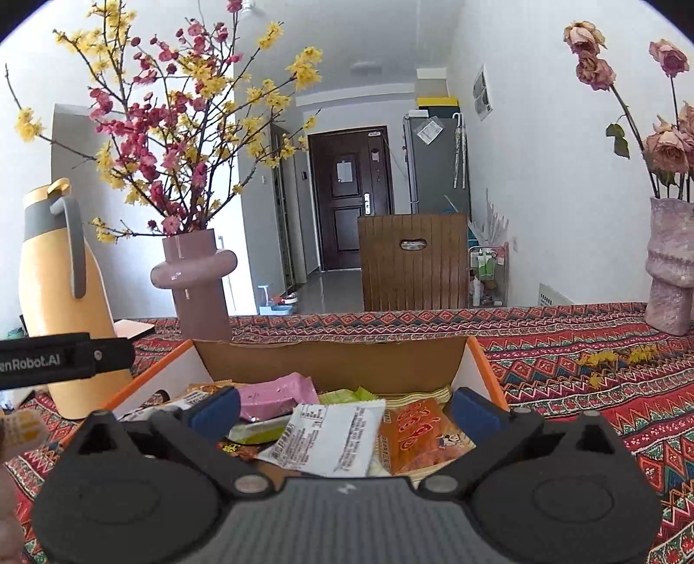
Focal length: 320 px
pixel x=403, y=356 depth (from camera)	325 millimeters
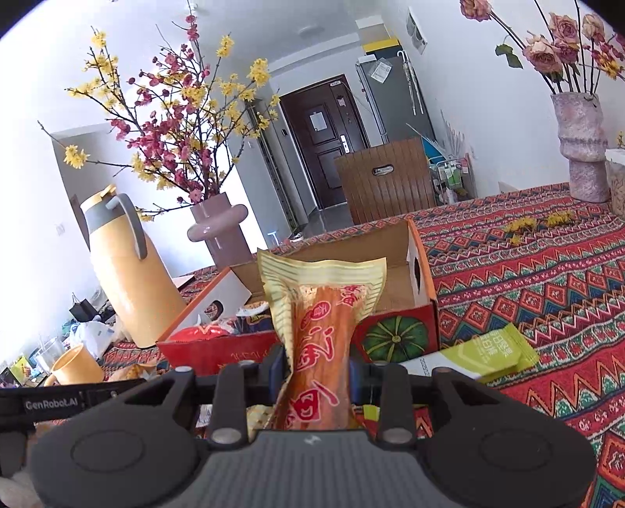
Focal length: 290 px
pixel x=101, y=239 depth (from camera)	423 millimeters
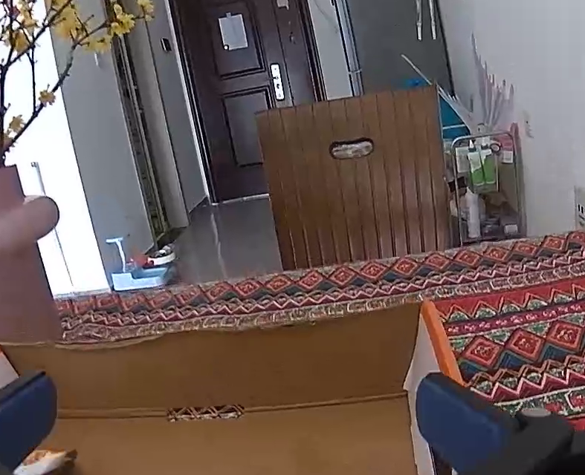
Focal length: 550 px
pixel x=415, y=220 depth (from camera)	1163 millimeters
